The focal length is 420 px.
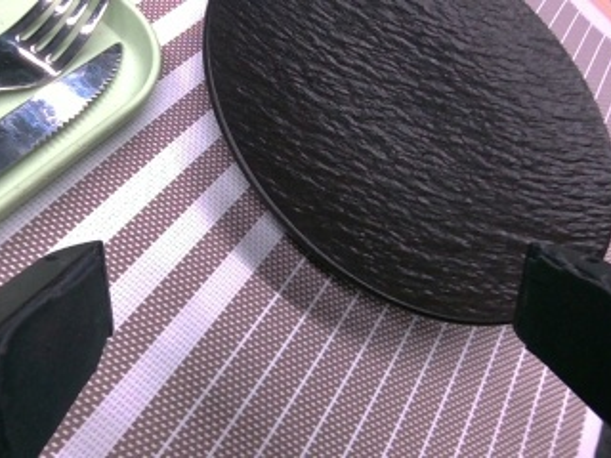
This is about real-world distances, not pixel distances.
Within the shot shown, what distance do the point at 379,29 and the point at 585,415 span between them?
0.201m

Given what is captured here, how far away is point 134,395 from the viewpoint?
0.404 ft

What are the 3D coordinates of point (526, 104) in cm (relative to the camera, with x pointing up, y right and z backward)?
(6.6, 11.6, -22.8)

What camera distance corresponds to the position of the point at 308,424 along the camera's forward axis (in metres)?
0.140

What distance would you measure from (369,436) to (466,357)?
0.055 metres

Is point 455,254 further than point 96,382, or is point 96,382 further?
point 455,254

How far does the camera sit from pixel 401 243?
0.164 meters

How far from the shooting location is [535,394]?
7.17 inches

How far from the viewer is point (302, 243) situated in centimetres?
13.9

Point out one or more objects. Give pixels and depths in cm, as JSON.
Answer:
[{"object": "plate", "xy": [415, 144], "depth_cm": 19.4}, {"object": "fork", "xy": [14, 58], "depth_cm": 14.0}]

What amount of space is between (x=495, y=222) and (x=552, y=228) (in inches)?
1.15

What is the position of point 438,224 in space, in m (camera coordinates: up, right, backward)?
(0.002, 0.055, -0.178)

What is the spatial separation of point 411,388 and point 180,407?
0.281 feet

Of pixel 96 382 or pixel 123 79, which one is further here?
pixel 123 79

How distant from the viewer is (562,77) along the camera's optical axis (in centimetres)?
23.5

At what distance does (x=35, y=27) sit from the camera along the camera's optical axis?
14.6 cm

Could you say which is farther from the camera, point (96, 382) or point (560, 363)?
point (96, 382)

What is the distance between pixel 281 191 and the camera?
0.470 feet
